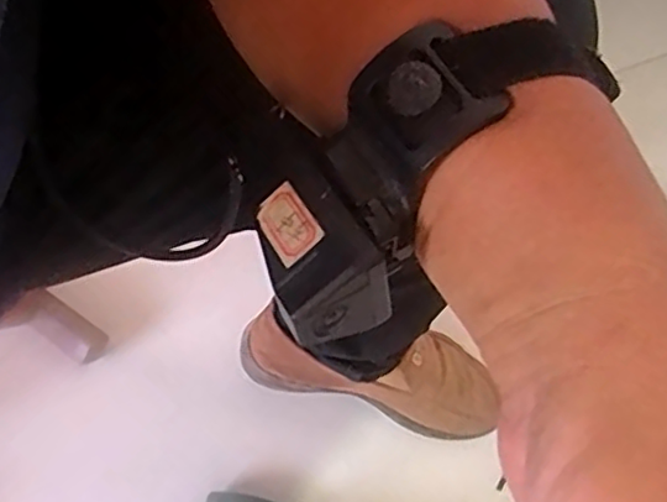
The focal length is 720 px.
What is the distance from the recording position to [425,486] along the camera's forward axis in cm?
68.4

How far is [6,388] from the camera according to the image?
725 millimetres

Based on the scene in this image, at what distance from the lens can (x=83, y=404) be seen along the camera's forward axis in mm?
724

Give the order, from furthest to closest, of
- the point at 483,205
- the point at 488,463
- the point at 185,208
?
the point at 488,463 > the point at 185,208 > the point at 483,205

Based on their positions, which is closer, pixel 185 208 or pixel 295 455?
pixel 185 208

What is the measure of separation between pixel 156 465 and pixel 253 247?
9.08 inches

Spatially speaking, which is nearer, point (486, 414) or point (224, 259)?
point (486, 414)

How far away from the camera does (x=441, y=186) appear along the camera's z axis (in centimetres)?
19.0

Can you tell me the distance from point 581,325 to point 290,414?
579 millimetres

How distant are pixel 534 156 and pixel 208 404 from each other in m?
0.599

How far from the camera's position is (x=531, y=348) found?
0.173 m

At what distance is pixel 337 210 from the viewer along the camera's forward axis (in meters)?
0.202

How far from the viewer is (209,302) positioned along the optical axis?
765mm

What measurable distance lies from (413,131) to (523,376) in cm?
6.8

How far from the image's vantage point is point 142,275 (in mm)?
781

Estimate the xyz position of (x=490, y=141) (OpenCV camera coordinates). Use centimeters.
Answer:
(4.0, -2.8, 18.1)

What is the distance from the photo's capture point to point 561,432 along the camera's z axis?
0.494 feet

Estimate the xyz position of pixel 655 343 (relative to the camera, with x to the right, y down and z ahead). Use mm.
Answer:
(68, 19, 150)

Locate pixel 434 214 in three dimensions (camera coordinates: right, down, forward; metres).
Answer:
(0.028, -0.010, 0.198)

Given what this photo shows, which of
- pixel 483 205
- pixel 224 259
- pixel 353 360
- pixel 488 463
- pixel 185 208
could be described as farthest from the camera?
pixel 224 259

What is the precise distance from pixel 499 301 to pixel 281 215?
0.067 m

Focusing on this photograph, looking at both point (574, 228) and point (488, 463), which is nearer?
point (574, 228)

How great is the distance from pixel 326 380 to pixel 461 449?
14.7 centimetres
